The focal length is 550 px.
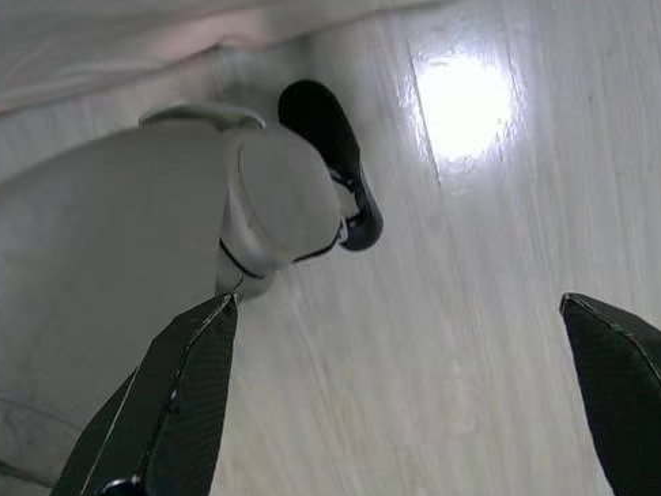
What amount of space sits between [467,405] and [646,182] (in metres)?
0.333

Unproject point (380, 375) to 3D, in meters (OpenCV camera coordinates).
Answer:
(0.061, 0.158, 0.682)

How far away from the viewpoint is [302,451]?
0.719 meters

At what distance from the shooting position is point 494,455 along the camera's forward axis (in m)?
0.701

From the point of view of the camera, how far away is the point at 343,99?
575 mm

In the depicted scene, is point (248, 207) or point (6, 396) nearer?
point (6, 396)

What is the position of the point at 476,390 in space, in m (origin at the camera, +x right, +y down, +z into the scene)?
(0.180, 0.176, 0.674)

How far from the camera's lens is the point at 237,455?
0.734m

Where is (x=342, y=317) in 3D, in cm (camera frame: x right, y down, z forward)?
(1.4, 8.3, 66.4)

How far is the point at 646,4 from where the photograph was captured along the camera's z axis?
523 mm

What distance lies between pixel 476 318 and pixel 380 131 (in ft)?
0.813

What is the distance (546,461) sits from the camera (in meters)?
0.694

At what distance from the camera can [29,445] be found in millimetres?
96

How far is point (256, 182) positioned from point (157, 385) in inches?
7.14

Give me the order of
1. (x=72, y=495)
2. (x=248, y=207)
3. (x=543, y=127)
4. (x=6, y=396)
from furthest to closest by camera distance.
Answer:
(x=543, y=127) → (x=248, y=207) → (x=6, y=396) → (x=72, y=495)

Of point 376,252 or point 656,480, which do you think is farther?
point 376,252

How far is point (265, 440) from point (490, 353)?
1.014 feet

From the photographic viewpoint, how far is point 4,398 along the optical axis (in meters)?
0.103

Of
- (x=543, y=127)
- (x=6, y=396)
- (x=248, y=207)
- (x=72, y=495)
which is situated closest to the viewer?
(x=72, y=495)

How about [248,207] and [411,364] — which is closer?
[248,207]

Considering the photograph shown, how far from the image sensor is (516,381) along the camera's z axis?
0.663 meters

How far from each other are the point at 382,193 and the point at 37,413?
0.520 m

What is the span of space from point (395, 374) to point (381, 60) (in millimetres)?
369
